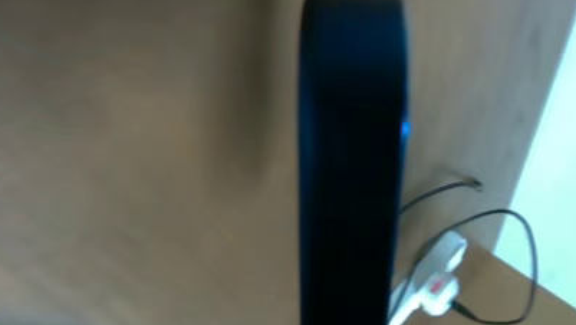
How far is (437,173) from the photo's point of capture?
0.457 metres

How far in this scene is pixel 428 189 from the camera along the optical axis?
464mm

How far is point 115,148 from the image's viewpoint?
0.188 metres

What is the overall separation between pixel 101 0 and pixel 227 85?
0.065 meters

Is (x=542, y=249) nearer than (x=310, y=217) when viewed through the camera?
No

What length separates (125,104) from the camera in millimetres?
181

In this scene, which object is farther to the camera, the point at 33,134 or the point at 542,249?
the point at 542,249

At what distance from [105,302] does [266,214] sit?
10.0 centimetres

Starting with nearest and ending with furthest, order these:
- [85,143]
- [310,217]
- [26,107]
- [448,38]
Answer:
[310,217], [26,107], [85,143], [448,38]

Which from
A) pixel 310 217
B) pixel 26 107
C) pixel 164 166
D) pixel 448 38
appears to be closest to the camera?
pixel 310 217

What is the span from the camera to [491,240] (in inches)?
35.13

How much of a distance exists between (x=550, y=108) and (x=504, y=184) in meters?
0.149

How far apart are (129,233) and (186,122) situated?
5.7cm

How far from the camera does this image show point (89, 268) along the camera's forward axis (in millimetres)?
211

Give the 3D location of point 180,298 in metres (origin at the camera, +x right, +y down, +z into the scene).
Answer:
(-0.061, 0.078, 0.269)

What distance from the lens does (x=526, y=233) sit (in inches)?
33.23

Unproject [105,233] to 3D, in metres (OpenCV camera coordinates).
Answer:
(-0.077, 0.031, 0.207)

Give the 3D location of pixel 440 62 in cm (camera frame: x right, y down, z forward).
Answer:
(11.1, -7.3, 33.6)

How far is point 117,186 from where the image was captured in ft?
0.651

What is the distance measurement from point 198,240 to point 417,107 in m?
0.192

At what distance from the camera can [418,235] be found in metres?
0.526

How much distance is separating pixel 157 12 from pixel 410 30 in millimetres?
169

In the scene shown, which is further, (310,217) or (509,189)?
(509,189)
